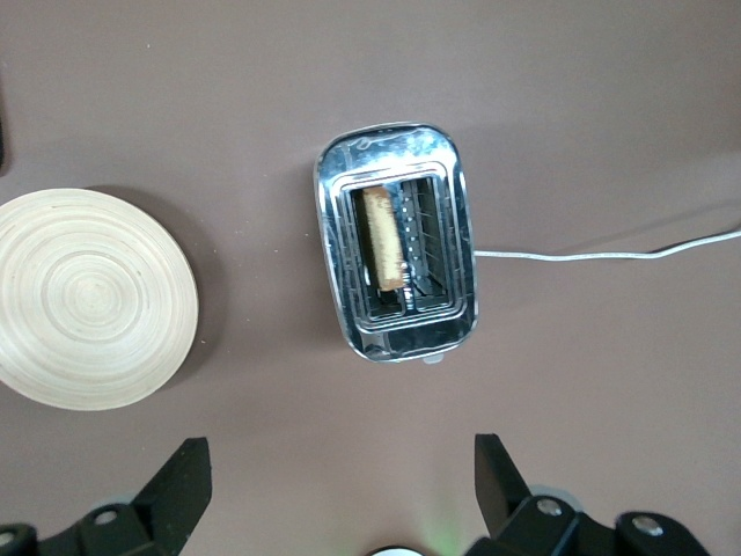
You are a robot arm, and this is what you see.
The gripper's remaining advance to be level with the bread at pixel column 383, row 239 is twelve inches.
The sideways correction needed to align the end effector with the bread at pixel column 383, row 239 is one inch to the right.
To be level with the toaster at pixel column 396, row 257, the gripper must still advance twelve inches.
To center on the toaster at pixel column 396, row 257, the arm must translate right.
